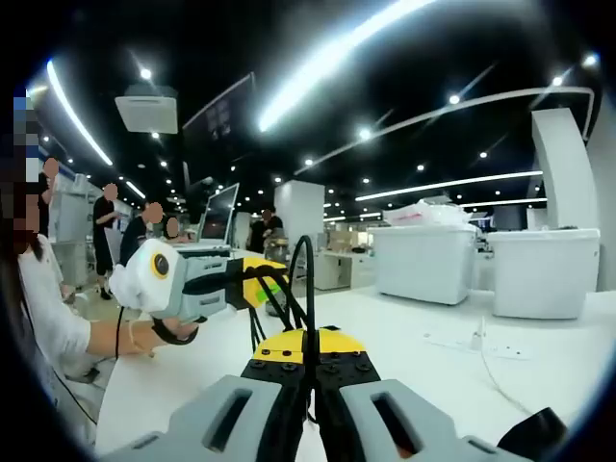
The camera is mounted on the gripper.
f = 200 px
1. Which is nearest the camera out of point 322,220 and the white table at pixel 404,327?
white table at pixel 404,327
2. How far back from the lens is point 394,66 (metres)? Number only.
1.71
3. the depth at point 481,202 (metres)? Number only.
4.24
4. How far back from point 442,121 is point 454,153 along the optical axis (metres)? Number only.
0.74
